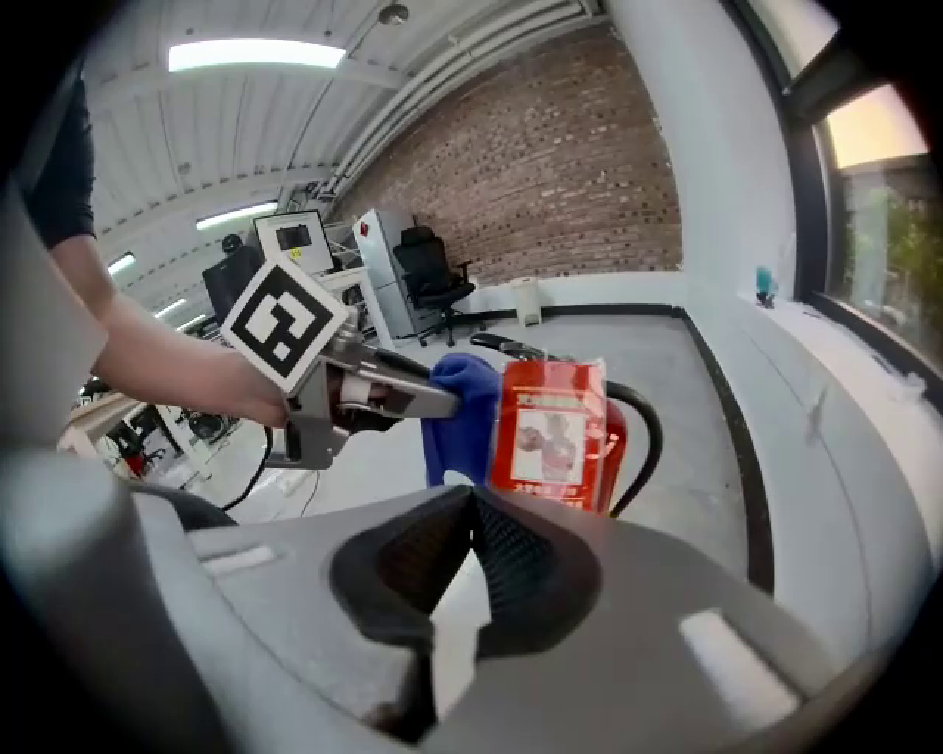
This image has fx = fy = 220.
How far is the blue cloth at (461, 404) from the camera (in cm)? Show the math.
True size ≈ 10.6 cm
Edges: (451, 469), (469, 355)
Apparent size = √((469 - 451)² + (469 - 355)²) = 115 px
Distance = focal length × true size / apparent size = 220 × 10.6 / 115 = 20.3 cm
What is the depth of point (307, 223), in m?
0.996
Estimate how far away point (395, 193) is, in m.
2.346
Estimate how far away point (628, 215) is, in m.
1.279
